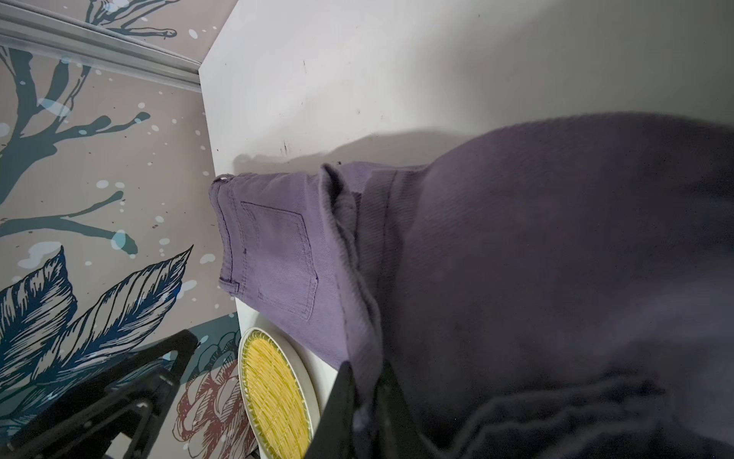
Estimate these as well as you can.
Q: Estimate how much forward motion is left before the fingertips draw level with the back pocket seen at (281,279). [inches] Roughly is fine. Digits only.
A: 7
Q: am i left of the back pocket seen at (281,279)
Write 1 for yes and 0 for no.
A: 0
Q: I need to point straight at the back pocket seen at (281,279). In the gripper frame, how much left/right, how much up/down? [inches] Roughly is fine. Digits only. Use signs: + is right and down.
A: [-4, 4]
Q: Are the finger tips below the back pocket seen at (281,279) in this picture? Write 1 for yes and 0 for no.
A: 1
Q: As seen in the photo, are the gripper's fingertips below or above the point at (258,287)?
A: below
